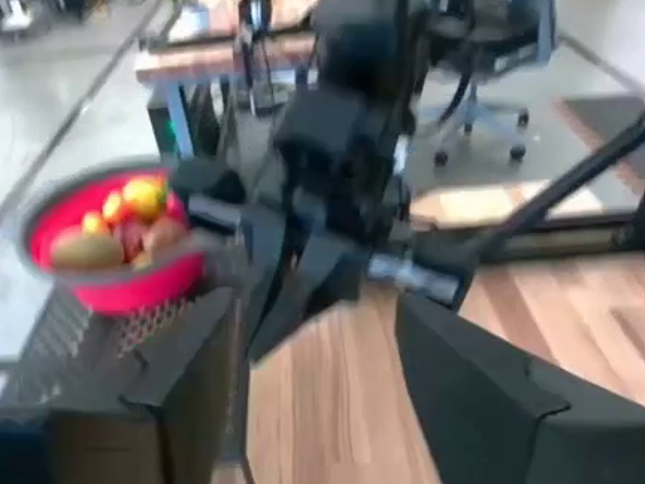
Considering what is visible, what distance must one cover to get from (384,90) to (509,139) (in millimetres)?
2735

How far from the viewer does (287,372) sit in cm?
57.1

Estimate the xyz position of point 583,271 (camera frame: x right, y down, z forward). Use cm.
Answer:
(34.6, 3.9, 68.1)

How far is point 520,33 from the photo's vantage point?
226.5 cm

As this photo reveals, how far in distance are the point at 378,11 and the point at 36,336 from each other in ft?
1.362

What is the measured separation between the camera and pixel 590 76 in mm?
3411

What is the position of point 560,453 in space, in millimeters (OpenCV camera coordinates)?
(27, 24, 58)

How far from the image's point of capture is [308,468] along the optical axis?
480 millimetres

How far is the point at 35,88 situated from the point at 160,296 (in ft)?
15.047

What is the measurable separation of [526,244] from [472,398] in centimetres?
68.0

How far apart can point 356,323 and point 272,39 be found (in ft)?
4.378

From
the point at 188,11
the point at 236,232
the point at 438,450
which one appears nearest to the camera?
the point at 438,450

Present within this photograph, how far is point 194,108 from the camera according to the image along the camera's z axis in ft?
6.252

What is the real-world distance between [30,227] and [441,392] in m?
0.485

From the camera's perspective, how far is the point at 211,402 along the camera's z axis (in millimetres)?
80

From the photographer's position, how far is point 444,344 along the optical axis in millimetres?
84

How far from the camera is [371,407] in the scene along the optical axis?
20.96 inches

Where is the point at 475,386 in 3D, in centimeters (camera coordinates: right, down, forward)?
(2.3, 2.2, 7.5)

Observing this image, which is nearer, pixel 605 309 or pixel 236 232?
pixel 236 232

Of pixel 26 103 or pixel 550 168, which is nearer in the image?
pixel 550 168

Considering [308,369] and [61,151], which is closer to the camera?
[308,369]

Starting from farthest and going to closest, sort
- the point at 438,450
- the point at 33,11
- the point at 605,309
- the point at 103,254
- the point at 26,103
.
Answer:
1. the point at 33,11
2. the point at 26,103
3. the point at 605,309
4. the point at 103,254
5. the point at 438,450

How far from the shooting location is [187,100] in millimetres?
1702
